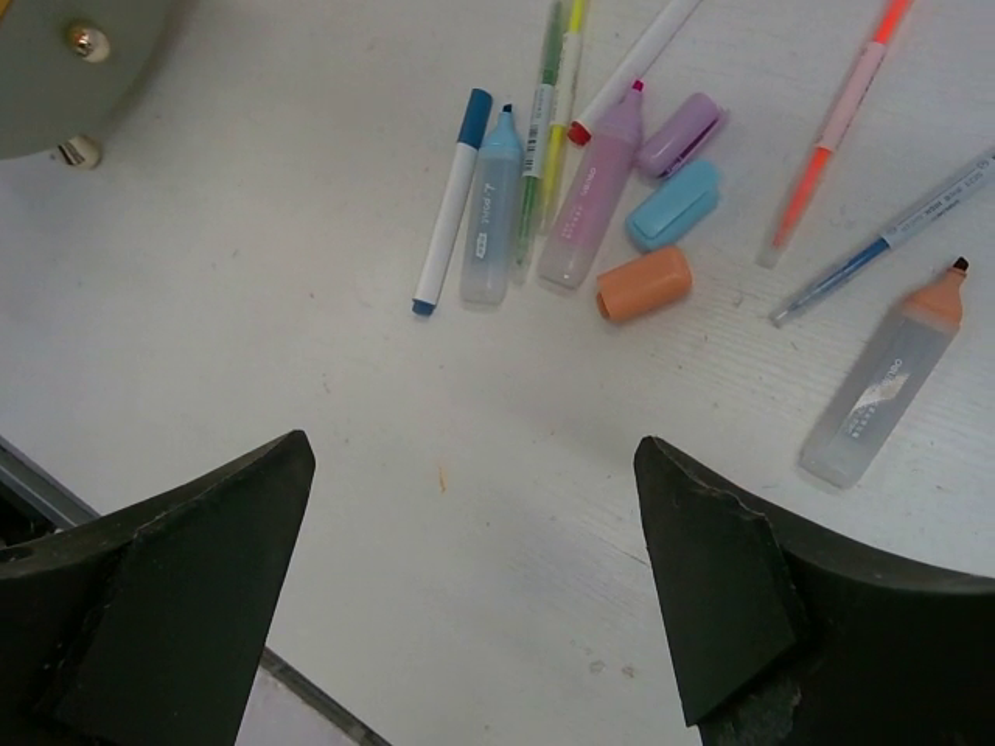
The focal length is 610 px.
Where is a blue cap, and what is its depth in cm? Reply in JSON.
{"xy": [675, 209], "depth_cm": 27.5}
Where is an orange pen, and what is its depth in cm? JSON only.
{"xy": [862, 76], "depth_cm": 26.1}
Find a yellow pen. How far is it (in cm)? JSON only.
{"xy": [571, 39], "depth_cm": 30.7}
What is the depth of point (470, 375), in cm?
32.3
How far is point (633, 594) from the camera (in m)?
0.29
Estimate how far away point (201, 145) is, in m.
0.40
